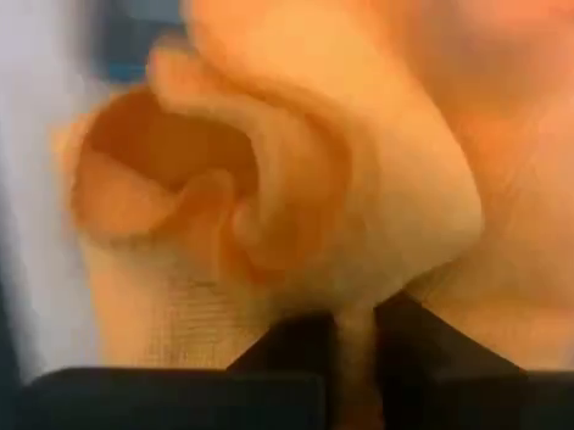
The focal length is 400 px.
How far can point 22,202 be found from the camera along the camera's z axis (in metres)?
0.12

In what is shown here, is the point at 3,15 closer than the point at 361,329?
No

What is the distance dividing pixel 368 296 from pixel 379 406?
0.072 ft

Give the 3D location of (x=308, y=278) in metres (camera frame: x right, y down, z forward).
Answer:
(0.005, 0.013, 0.082)

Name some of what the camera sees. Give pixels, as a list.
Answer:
- microfiber cloth (305, 179)

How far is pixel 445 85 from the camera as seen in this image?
0.301ft

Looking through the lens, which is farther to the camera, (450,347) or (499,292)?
(499,292)

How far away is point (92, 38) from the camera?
0.12m

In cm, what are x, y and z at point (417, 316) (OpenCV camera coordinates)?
(2.5, 2.0, 7.5)

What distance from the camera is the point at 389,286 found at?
0.08 meters

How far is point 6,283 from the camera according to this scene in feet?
0.41

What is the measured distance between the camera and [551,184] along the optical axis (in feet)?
0.30

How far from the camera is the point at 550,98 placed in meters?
0.09

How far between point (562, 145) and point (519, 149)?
0.037 ft

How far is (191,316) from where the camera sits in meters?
0.10

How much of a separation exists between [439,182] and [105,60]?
101 millimetres

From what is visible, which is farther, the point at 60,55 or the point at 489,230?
the point at 60,55
